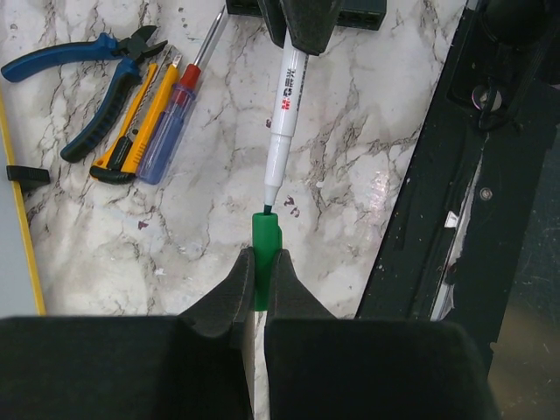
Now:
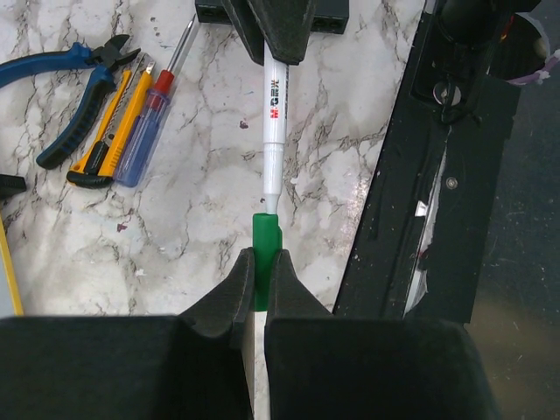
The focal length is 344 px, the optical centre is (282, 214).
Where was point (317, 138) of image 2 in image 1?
[345, 141]
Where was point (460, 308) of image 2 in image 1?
[487, 326]
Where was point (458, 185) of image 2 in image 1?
[492, 196]
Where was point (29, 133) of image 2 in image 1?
[54, 125]
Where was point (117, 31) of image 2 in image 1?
[144, 22]
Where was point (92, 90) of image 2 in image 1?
[117, 83]
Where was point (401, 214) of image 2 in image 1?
[430, 225]
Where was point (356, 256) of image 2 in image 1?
[380, 266]
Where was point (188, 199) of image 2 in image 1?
[210, 198]
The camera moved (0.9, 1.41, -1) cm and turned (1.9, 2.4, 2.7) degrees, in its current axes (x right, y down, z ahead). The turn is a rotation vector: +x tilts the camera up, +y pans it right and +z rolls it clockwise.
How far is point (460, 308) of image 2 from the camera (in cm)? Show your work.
Same point in image 1: (487, 326)
Lens distortion: small
With the camera's turn undone = (487, 326) rotated by (-1.9, -2.4, -2.7) degrees = (475, 327)
Disparity in y = 327 - 308 = 19 px
Pixels from centre = 327 - 214 = 113 px
Depth = (focal length * move down - pixels from centre * move ahead) / disparity = (344 * 1.41 - 113 * (-1)) / 19 = (485.04 - (-113)) / 19 = 598.04 / 19 = 31.5 cm
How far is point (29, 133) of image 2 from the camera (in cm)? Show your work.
Same point in image 1: (54, 125)
Lens distortion: small
With the camera's turn undone = (54, 125) rotated by (-1.9, -2.4, -2.7) degrees = (31, 146)
Disparity in y = 146 - 133 = 13 px
Pixels from centre = 146 - 214 = -68 px
Depth = (focal length * move down - pixels from centre * move ahead) / disparity = (344 * 1.41 - (-68) * (-1)) / 13 = (485.04 - 68) / 13 = 417.04 / 13 = 32.1 cm
